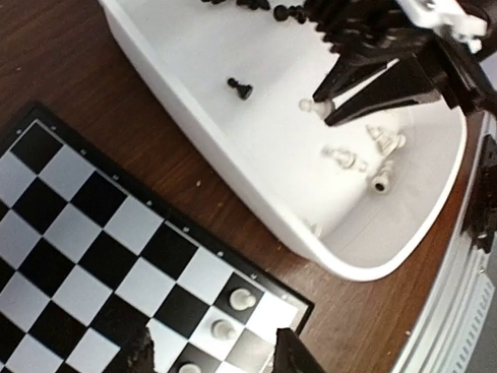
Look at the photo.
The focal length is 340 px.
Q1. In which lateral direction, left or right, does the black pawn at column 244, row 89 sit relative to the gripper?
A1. Right.

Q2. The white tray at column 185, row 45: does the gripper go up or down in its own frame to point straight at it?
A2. Up.

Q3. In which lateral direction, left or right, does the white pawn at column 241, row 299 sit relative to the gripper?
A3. Right.

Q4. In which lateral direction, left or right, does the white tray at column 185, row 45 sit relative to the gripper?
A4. Left.

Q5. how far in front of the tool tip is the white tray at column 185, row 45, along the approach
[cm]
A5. Around 27.4 centimetres.

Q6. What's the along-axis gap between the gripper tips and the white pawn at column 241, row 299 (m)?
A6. Around 0.116 metres.

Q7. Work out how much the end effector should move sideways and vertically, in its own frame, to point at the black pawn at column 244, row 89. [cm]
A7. 2.7 centimetres right, 2.4 centimetres up.

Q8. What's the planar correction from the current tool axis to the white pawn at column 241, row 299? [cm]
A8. 2.0 centimetres right, 10.2 centimetres down.

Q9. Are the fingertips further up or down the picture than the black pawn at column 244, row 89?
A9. Down.

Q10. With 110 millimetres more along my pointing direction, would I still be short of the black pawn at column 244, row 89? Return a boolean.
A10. True

